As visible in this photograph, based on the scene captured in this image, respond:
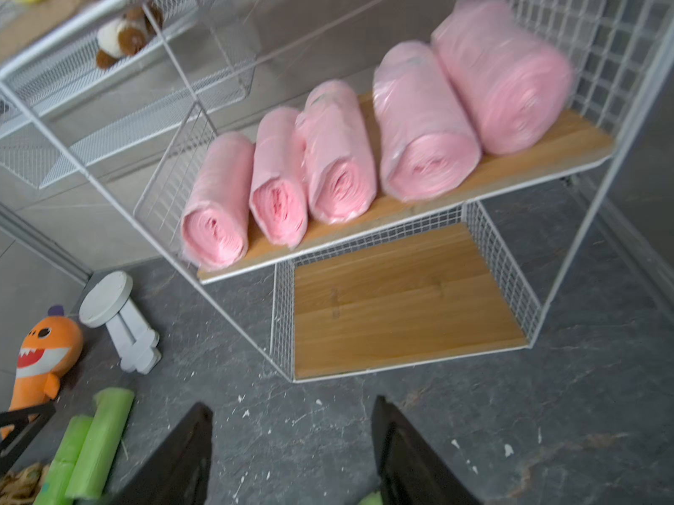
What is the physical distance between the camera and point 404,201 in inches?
8.00

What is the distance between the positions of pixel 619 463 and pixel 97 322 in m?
0.80

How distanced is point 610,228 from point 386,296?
0.970ft

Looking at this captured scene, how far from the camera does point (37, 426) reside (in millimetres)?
303

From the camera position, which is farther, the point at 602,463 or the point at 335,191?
the point at 602,463

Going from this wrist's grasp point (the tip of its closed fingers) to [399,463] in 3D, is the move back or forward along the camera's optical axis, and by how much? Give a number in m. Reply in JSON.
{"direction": "back", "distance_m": 0.020}

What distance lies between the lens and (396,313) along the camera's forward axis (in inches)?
16.37

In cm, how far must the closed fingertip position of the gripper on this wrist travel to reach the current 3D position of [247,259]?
15.0

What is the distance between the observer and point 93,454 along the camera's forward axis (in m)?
0.37

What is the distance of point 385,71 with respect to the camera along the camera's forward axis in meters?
0.23

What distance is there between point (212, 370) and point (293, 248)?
13.68 inches

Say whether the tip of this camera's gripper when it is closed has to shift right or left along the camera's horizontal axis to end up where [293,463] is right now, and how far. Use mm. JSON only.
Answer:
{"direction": "left", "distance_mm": 42}

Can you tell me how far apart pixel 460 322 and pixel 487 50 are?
286mm

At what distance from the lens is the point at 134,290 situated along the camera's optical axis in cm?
62.0

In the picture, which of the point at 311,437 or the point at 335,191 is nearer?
the point at 335,191

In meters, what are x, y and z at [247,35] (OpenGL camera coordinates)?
(-0.125, 0.282, -0.379)

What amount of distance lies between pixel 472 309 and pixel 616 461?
0.541 feet

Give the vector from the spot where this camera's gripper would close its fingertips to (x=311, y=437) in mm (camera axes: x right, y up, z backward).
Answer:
(-22, -169, -263)

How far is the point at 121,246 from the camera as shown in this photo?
71.2cm

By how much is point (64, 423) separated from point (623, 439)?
2.603 ft

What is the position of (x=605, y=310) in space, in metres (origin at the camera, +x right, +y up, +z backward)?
(0.300, -0.062, -0.369)

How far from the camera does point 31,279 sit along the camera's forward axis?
64.9 cm

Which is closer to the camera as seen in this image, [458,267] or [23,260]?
[458,267]

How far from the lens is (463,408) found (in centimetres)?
34.3

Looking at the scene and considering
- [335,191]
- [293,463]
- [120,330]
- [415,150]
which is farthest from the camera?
[120,330]

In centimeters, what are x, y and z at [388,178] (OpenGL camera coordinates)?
(3.2, 4.5, -19.2)

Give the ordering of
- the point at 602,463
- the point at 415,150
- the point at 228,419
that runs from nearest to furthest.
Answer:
the point at 415,150 < the point at 602,463 < the point at 228,419
